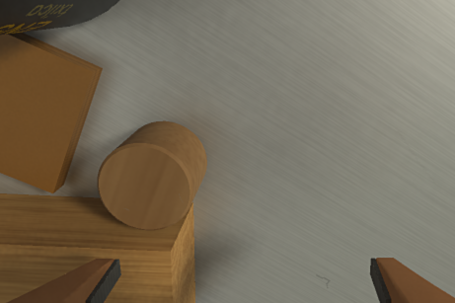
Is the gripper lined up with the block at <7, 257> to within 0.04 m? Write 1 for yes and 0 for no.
0
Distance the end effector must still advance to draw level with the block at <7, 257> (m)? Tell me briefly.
Something like 0.014 m.
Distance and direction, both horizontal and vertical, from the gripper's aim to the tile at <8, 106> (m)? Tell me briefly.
Just 0.080 m to the left and 0.037 m up.
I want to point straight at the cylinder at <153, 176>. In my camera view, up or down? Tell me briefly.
I'd say up.
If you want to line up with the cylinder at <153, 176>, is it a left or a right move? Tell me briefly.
For the cylinder at <153, 176>, it's left.
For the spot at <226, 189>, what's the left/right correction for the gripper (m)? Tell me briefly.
Estimate: 0.011 m to the left.
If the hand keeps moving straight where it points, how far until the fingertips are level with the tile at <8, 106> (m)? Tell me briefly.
Estimated 0.038 m.
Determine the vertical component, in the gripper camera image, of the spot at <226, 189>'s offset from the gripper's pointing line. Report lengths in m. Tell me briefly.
0.003 m up relative to the gripper axis.
